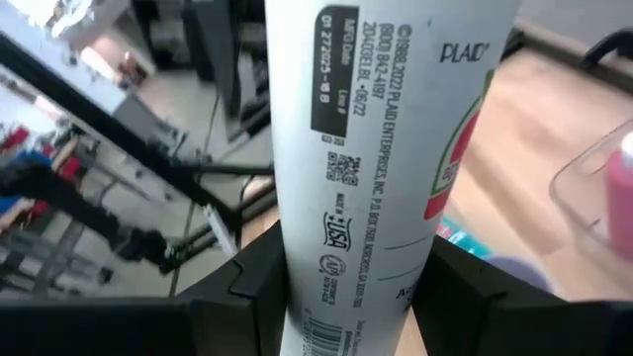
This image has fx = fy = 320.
Looking at this photo, is the spot at pixel (506, 278) farther from the camera than the spot at pixel (526, 33)?
Nope.
Depth of the spot at pixel (146, 201) from the viewer? Answer in a sentence.
In camera coordinates, the spot at pixel (146, 201) has a depth of 358.7 centimeters.
Depth reading at the spot at pixel (579, 243)? Answer in a sentence.
From the lens, the spot at pixel (579, 243) is about 37.2 centimeters away.
What depth would a depth sensor at the camera report for the spot at pixel (571, 264)? Answer in a sentence.
The z-distance from the camera to the spot at pixel (571, 264) is 36.4 centimeters.
Which object lies further away from the lens, the spot at pixel (89, 290) or the spot at pixel (253, 306)? Answer in a sentence.
Measured from the camera, the farther of the spot at pixel (89, 290) and the spot at pixel (253, 306) is the spot at pixel (89, 290).
